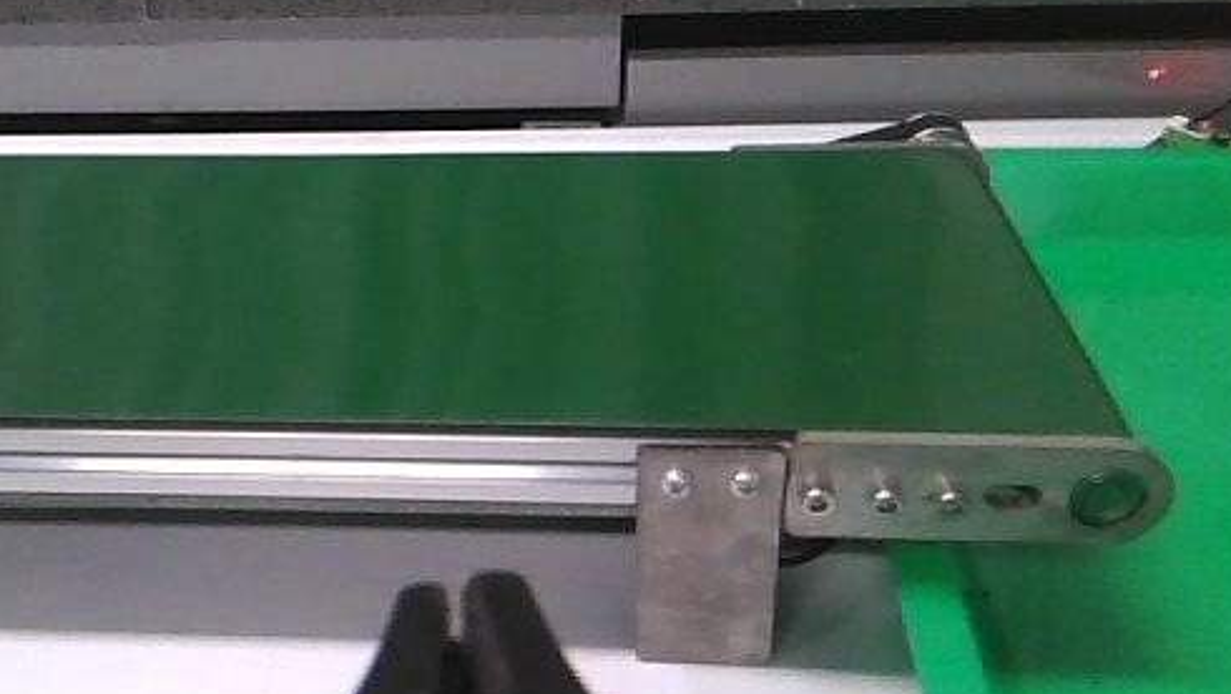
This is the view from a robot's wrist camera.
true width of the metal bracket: 0.033 meters
